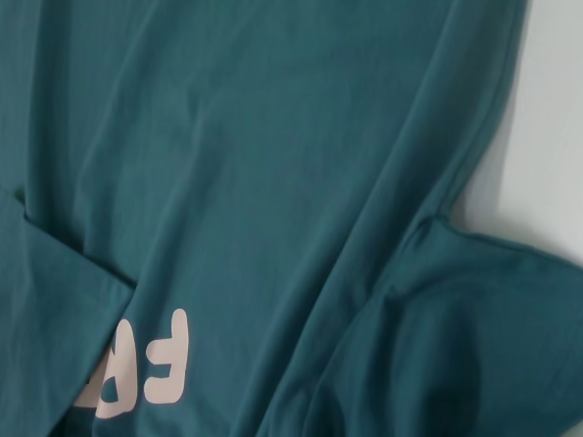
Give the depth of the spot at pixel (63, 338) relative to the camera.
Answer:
336 millimeters
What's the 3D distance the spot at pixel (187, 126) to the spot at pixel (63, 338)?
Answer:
138 millimeters
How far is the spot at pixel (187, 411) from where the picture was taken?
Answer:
290 millimeters
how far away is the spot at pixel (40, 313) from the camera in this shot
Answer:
348 millimeters
